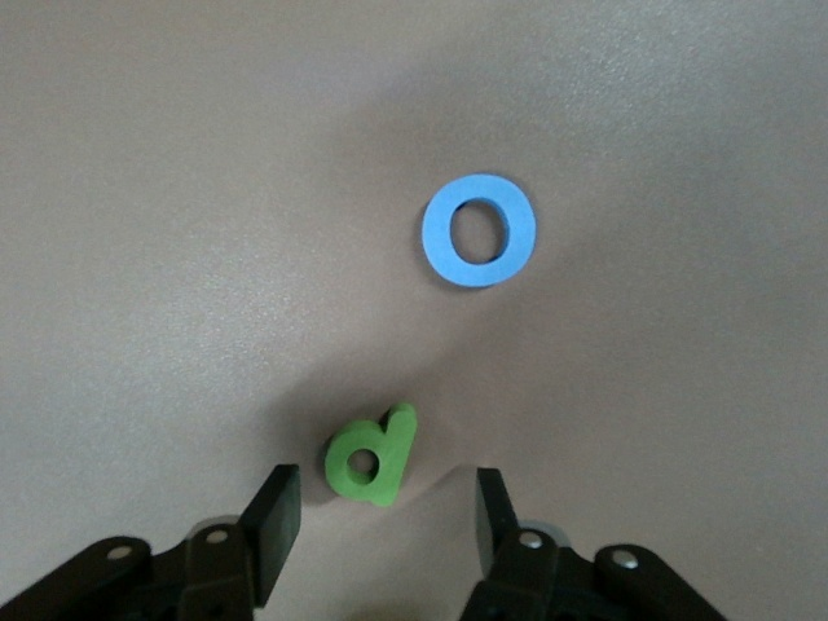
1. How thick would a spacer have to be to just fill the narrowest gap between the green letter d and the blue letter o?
40 mm.
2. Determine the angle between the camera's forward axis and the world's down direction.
8°.
